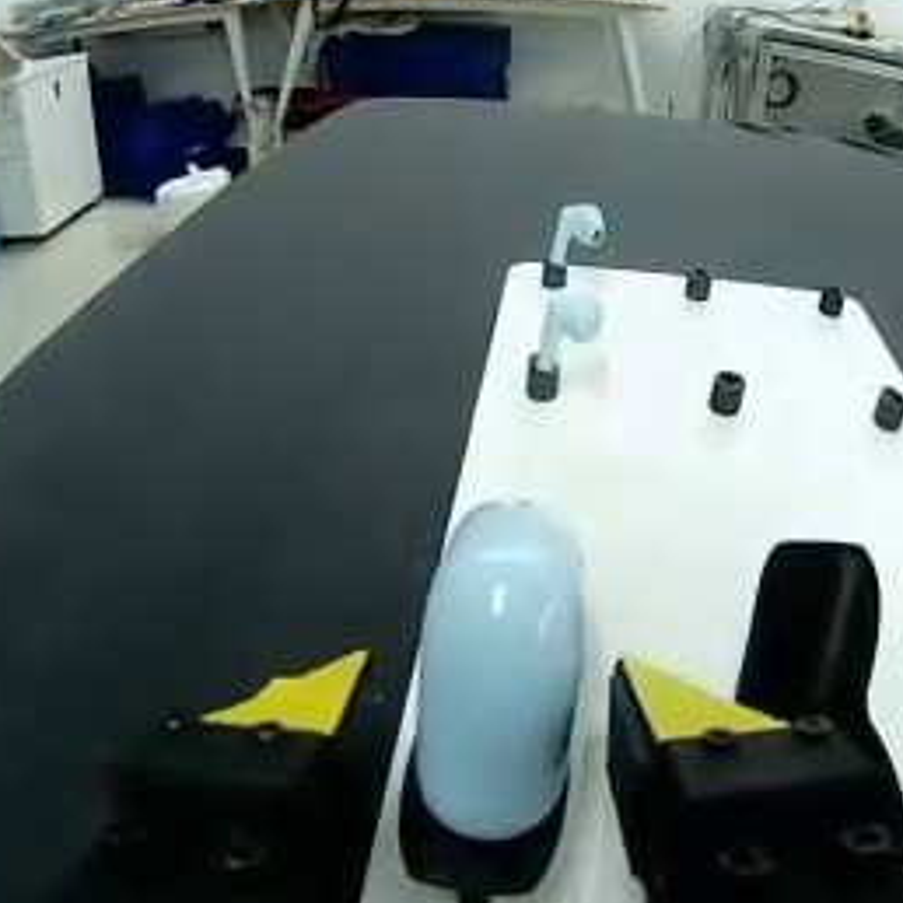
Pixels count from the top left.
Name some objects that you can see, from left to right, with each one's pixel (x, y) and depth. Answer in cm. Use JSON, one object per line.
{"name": "light blue earbud", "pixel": [579, 225], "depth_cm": 28.7}
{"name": "light blue earbud", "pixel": [579, 316], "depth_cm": 22.1}

